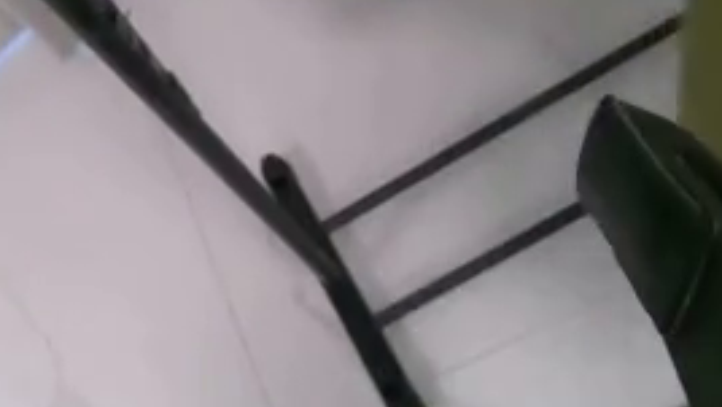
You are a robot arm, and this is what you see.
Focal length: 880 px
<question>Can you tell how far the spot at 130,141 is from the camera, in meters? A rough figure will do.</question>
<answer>That's 1.34 m.</answer>
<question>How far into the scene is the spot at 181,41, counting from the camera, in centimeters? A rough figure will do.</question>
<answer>139 cm or so.</answer>
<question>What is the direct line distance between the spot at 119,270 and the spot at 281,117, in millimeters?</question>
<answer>They're about 327 mm apart.</answer>
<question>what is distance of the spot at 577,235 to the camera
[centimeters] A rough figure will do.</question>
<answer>Approximately 112 cm.</answer>
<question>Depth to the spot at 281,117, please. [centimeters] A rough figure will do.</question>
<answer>128 cm from the camera.</answer>
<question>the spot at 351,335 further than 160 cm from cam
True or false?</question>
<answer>false</answer>
